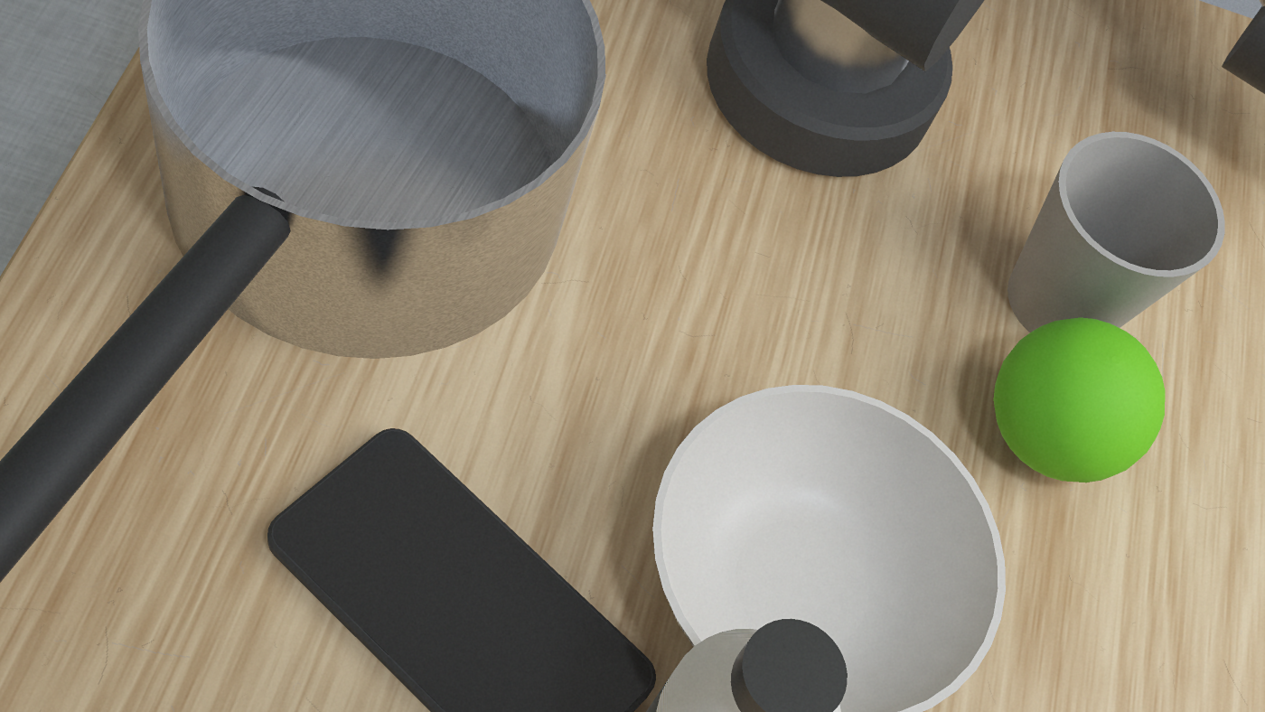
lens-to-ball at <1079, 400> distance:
23.0 inches.
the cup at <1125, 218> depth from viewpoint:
26.1 inches.
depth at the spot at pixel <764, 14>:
27.1 inches.
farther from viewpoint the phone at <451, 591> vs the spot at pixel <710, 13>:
The spot at pixel <710, 13>.
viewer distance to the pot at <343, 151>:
25.4 inches.
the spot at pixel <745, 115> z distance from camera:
26.8 inches.
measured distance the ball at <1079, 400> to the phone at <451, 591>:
9.8 inches.
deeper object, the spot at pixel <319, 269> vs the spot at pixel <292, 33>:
The spot at pixel <292, 33>.
